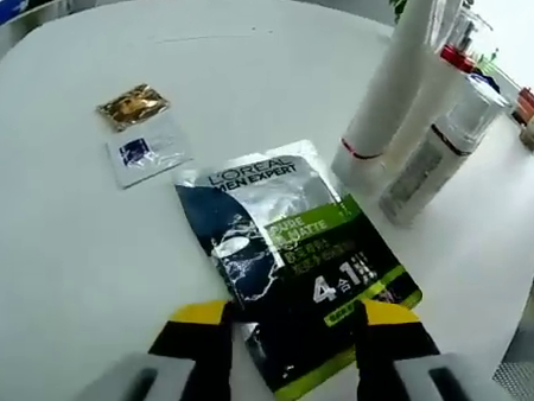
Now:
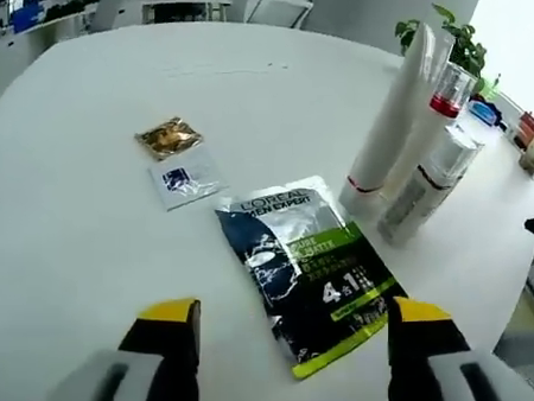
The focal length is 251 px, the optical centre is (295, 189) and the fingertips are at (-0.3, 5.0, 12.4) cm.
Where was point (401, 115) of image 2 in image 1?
[407, 69]
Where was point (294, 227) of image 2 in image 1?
[276, 204]
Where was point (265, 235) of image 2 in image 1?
[237, 215]
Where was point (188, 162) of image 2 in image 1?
[150, 131]
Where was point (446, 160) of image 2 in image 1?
[466, 119]
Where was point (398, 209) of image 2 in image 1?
[405, 181]
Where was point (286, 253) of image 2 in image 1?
[264, 238]
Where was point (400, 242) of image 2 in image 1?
[405, 221]
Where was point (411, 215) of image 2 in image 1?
[422, 188]
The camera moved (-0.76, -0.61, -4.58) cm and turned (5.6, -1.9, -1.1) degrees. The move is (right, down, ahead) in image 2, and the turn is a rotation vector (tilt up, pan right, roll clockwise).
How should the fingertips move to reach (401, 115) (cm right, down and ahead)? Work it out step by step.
In image 1: (407, 69)
Lens distortion: too large to triangulate
Estimated depth ≈ 17.0 cm
Right of the camera ≈ 8.0 cm
Down from the camera ≈ -5.5 cm
Offset = (right, down, depth) - fingertips = (8.0, -5.5, 17.0) - (-0.3, 5.0, 12.4) = (8.3, -10.5, 4.6) cm
Between the fingers? no
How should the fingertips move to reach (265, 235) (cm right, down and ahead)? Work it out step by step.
In image 1: (237, 215)
Lens distortion: small
Without the rotation = (237, 215) rotated by (-5.6, 1.9, 1.1) degrees = (244, 239)
Shift in x = 244 - 265 = -21 px
Pixels from centre = 244 - 295 = -51 px
Depth = (focal length × move right - pixels from centre × move ahead) / shift = (251 × (-0.76) - (-51) × (-4.58)) / (-21) = (-190.76 - 233.58) / (-21) = -424.34 / (-21) = 20.2 cm
Right of the camera = (x - centre x) × depth / focal length = (265 - 295) × 20.2 / 251 = -2.4 cm
Down from the camera = (y - centre y) × depth / focal length = (235 - 189) × 20.2 / 251 = 3.7 cm
Offset = (right, down, depth) - fingertips = (-2.4, 3.7, 20.2) - (-0.3, 5.0, 12.4) = (-2.1, -1.3, 7.8) cm
Between the fingers? no
